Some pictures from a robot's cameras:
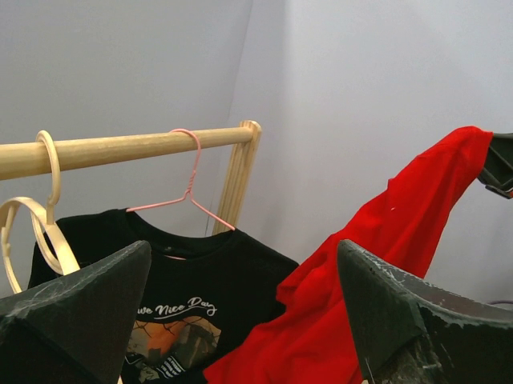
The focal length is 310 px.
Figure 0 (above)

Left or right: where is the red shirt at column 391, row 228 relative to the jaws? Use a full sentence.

To bring the tool in line with the red shirt at column 391, row 228, nudge it right.

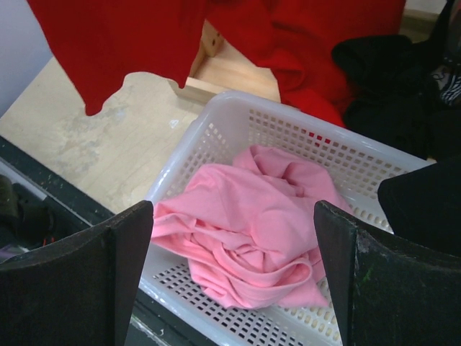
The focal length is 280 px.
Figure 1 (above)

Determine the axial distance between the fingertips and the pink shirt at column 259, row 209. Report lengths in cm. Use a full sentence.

The approach depth from the fingertips to the pink shirt at column 259, row 209 is about 10.2 centimetres.

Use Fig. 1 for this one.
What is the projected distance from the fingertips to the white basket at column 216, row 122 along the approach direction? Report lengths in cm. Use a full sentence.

The gripper's remaining advance to be level with the white basket at column 216, row 122 is 21.1 centimetres.

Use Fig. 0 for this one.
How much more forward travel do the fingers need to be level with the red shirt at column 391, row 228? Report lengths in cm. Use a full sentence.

Depth-wise, along the approach, the red shirt at column 391, row 228 lies in front of the fingers by 12.4 centimetres.

